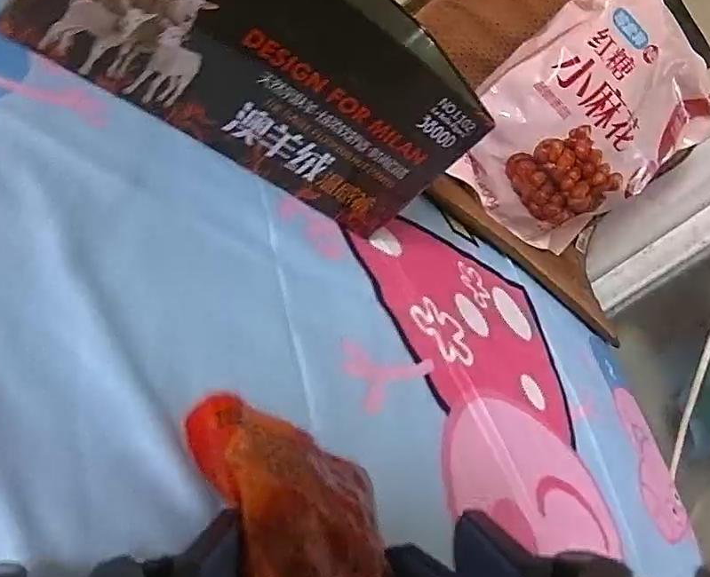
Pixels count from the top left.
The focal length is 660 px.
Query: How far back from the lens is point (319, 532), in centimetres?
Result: 14.2 cm
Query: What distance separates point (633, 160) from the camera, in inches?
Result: 19.6 in
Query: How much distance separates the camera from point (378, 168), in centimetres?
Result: 28.9 cm
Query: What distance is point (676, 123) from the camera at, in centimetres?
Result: 51.8 cm
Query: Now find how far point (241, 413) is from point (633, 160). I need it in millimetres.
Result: 439 mm
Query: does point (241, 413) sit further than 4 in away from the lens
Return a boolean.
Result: True
